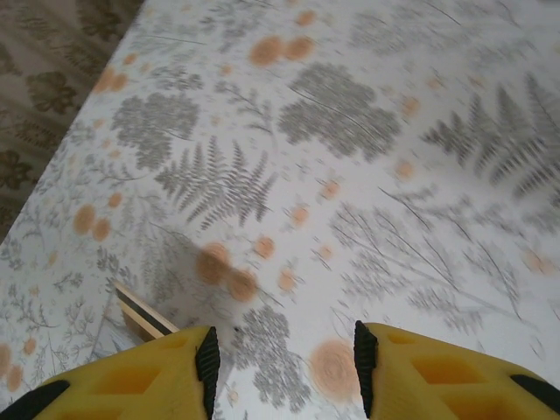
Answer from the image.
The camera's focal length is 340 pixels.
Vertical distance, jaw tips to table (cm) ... 17.8
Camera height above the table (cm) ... 26.9
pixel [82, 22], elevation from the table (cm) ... 3.0
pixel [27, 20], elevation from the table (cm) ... 8.5
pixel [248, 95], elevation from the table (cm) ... 0.0
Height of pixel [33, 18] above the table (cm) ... 8.1
